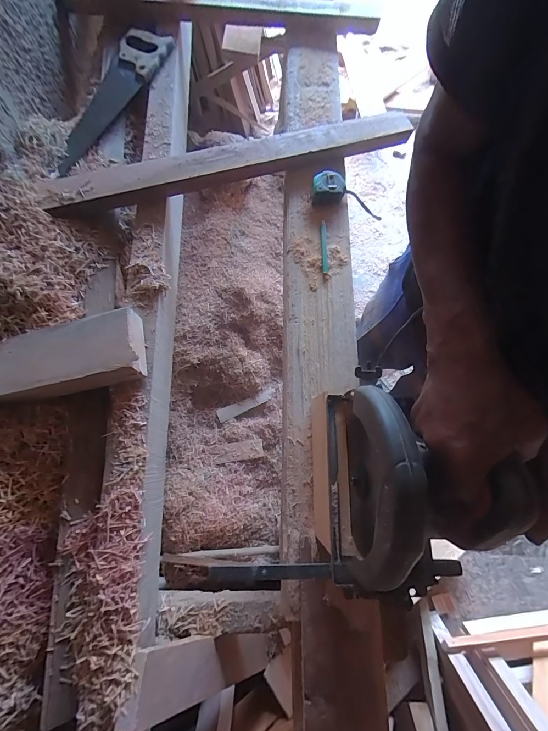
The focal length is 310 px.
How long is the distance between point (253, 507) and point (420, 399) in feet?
3.025

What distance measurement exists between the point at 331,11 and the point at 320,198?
2.132 feet

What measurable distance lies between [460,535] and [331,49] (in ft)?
3.846

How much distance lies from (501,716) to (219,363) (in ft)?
3.946

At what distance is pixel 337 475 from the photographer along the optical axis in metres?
0.421

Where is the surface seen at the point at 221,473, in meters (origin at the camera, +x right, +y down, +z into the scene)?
(-0.183, 0.373, 1.079)

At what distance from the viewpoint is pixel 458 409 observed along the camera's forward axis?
26.4 cm

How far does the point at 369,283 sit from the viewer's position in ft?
4.702

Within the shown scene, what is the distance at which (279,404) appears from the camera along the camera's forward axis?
119.3cm

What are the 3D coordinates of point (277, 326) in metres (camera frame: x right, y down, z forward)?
(0.014, -0.156, 1.238)

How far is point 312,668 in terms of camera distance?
17.06 inches

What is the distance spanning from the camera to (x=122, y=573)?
0.437 metres

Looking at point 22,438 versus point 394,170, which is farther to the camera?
point 394,170

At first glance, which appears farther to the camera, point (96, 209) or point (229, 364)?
point (229, 364)

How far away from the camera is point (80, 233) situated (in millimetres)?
607

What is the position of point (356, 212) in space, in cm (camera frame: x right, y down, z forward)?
(41.3, -76.3, 155.7)

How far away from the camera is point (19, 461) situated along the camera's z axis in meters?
0.495

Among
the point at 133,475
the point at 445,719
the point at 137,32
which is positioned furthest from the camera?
the point at 445,719

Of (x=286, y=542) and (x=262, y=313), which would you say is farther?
(x=262, y=313)

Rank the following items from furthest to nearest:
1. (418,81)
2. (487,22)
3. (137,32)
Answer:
(418,81), (137,32), (487,22)

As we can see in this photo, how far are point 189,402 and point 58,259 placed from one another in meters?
0.669

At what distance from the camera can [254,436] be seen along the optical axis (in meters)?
1.146

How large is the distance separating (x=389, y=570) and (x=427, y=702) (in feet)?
3.344
